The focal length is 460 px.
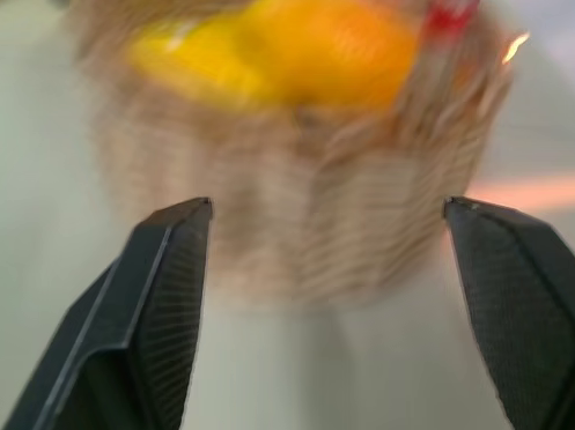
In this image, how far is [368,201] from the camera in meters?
0.158

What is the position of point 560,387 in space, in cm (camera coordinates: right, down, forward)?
(3.7, 2.4, 6.3)

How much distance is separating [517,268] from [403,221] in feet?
0.322

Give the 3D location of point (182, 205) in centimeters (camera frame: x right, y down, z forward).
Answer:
(-2.3, -0.2, 9.9)

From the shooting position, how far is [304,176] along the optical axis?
143 mm

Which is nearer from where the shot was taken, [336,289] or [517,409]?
[517,409]

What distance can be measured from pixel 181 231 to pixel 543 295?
5.7 centimetres

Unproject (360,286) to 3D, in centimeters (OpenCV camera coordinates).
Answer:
(3.2, 3.1, 20.0)

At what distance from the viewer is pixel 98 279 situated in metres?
0.068

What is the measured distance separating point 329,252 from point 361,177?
0.042m

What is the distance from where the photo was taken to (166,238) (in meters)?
0.074

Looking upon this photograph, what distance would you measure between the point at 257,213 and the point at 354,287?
0.062 metres

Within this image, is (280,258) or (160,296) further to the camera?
(280,258)

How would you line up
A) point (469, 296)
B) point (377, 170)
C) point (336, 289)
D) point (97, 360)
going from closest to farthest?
point (97, 360)
point (469, 296)
point (377, 170)
point (336, 289)

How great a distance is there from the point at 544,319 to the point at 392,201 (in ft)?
0.313

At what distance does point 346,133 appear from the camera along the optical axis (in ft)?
0.448

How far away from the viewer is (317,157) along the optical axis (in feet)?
0.450

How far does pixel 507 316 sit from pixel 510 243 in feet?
0.040

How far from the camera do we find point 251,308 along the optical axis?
0.201 meters

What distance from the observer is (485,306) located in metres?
0.085

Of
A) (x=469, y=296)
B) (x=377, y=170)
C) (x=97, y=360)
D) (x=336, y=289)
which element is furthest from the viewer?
(x=336, y=289)

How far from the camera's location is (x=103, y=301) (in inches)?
2.54

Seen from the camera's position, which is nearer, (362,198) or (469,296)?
(469,296)
